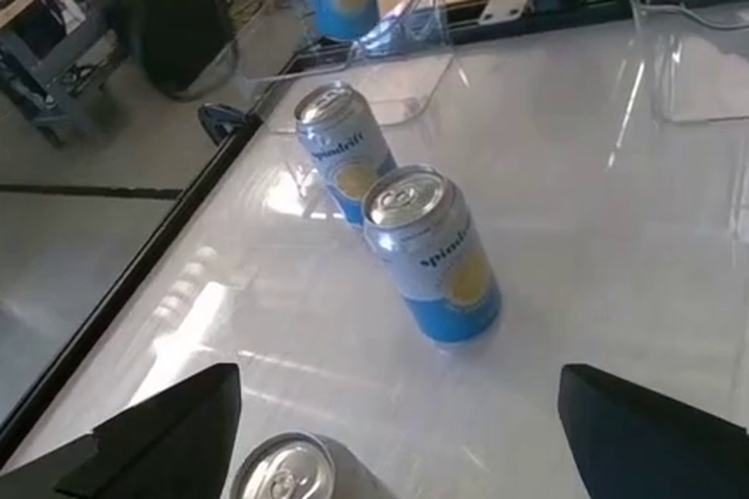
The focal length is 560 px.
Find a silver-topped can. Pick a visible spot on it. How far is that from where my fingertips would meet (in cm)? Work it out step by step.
Where the fingertips would meet: at (409, 391), depth ≈ 11.0 cm
Silver-topped can: at (340, 131), depth ≈ 45.0 cm
Ahead = object depth − fingertip depth = 45.0 − 11.0 = 34.0 cm
Right of the fingertips ≈ -2.4 cm
Down from the fingertips ≈ -15.0 cm
Distance = √(ahead² + right² + down²) = √(34.0² + (-2.4)² + (-15.0)²) = 37.2 cm
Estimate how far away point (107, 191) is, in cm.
289.6
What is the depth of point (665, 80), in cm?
48.7
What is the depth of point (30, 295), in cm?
251.7
